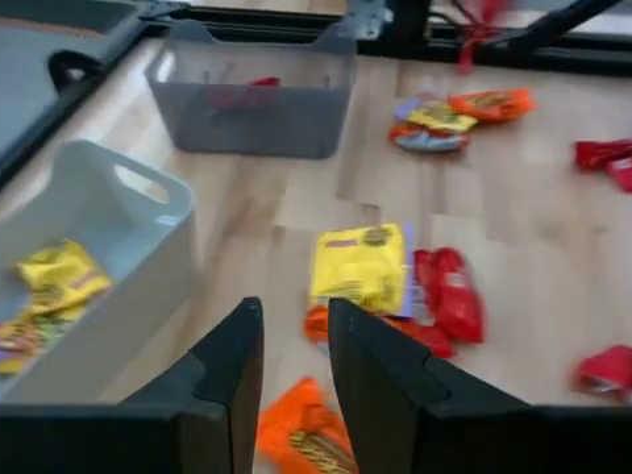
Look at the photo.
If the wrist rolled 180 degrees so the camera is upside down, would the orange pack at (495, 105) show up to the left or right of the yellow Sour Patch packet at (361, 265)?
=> Left.
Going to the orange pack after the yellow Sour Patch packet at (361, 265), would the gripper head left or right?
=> Right.
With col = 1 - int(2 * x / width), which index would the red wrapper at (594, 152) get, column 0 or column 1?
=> Column 0.
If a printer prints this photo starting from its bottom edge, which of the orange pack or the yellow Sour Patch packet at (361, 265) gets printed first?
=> The yellow Sour Patch packet.
